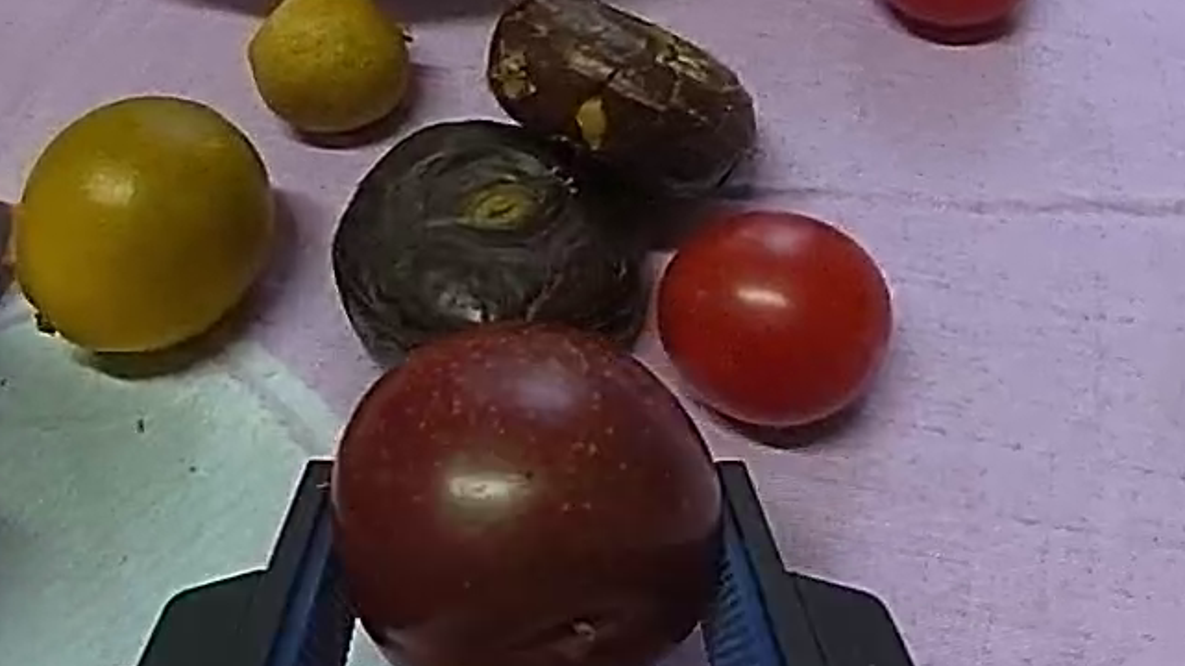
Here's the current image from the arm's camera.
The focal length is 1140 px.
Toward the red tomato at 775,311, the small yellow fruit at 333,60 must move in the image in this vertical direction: down.
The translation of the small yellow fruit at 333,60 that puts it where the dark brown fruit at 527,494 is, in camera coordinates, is 32 mm to the right, 49 mm down and 90 mm back.
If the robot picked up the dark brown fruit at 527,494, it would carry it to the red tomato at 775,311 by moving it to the right in the frame.
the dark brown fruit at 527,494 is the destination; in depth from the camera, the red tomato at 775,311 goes closer
